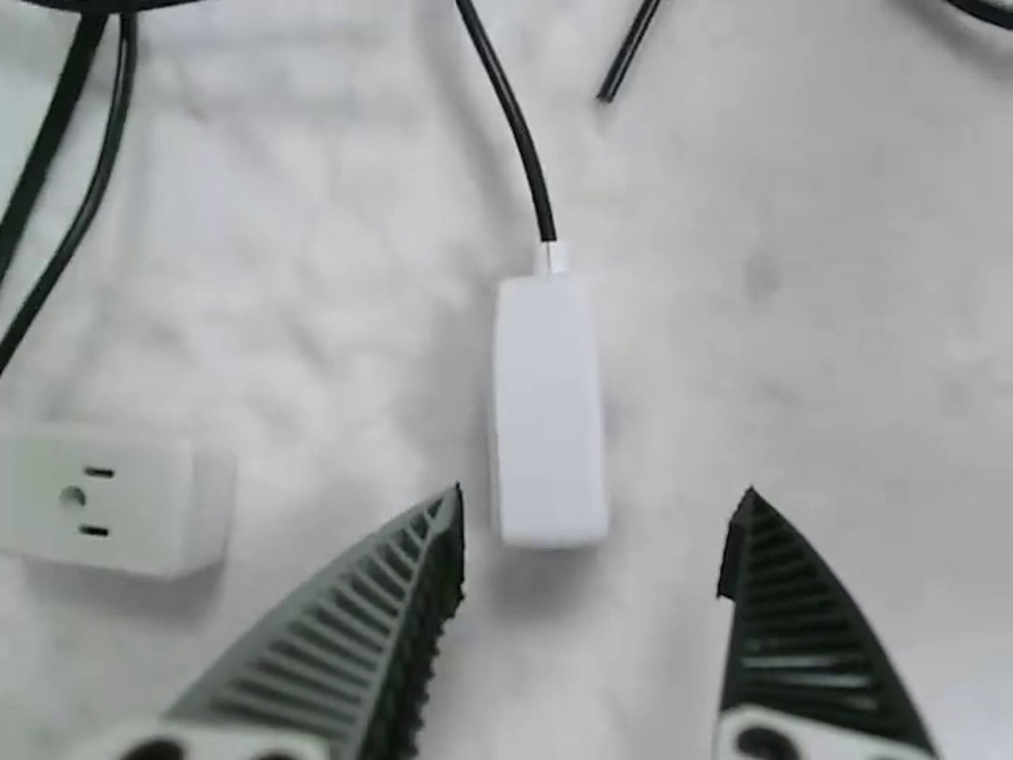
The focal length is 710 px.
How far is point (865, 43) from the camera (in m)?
0.16
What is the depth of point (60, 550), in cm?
15.7
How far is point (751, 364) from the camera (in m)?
0.16
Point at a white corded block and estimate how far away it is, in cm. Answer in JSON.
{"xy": [550, 412], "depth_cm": 13.7}
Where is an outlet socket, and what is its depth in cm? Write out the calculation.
Location: (103, 499)
Endpoints: (117, 426), (117, 570)
Size in pixels = 570 - 426 = 144 px
True size ≈ 3.1 cm
Depth = focal length · true size / size in pixels = 710 · 3.1 / 144 = 15.3 cm
